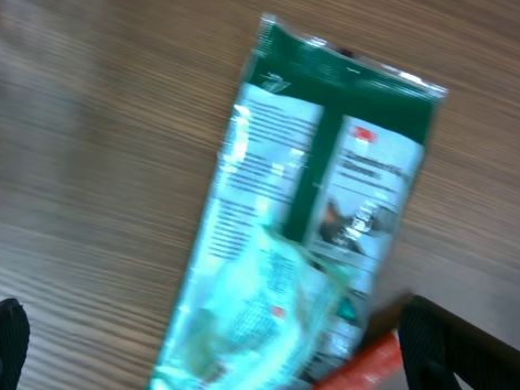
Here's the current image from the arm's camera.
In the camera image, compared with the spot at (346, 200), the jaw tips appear lower.
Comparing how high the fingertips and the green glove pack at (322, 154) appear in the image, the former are lower.
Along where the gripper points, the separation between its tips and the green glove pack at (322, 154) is 15.0 centimeters.
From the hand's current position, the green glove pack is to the right.
